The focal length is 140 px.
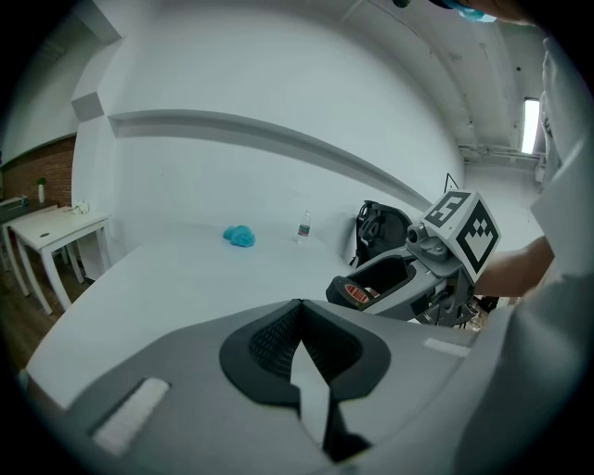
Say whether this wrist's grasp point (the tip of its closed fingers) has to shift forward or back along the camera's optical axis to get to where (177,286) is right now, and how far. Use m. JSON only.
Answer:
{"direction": "forward", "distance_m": 0.205}

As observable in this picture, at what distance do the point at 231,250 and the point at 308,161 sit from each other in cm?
93.0

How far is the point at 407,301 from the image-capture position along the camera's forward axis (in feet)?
0.342

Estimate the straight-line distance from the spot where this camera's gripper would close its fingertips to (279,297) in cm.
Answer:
32.8

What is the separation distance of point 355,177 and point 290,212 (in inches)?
30.12

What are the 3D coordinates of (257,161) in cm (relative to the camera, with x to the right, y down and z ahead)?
(-31.5, -56.1, 96.6)

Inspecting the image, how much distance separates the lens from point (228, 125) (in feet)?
2.685

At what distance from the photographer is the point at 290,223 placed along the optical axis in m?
1.197

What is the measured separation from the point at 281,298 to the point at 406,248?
35.2 centimetres

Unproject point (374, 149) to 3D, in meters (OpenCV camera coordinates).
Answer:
(0.716, -0.820, 1.118)

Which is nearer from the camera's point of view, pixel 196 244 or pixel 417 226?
pixel 417 226

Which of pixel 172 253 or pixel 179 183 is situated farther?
pixel 179 183

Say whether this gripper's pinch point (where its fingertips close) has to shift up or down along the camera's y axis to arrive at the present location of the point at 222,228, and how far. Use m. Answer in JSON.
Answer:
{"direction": "up", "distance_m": 0.101}

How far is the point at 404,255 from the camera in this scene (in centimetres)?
16.4

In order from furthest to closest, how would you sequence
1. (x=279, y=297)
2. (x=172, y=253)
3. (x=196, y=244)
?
1. (x=196, y=244)
2. (x=172, y=253)
3. (x=279, y=297)

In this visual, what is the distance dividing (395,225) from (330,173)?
85.7 centimetres

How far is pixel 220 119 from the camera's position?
0.749 meters

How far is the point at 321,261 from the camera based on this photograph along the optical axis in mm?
734

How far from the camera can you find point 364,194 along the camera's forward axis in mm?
1380

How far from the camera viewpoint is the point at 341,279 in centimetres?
18.4

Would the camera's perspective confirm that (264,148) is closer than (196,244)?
No

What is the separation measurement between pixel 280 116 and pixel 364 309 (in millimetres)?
1149

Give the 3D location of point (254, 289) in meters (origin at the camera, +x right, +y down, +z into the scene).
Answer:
(-0.137, 0.168, 0.406)

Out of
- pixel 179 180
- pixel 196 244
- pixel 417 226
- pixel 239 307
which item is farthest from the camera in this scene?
pixel 179 180

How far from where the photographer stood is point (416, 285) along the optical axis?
0.354 feet

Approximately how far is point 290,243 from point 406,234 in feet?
2.106

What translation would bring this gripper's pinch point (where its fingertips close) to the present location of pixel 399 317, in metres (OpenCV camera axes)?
(0.092, 0.029, 0.001)
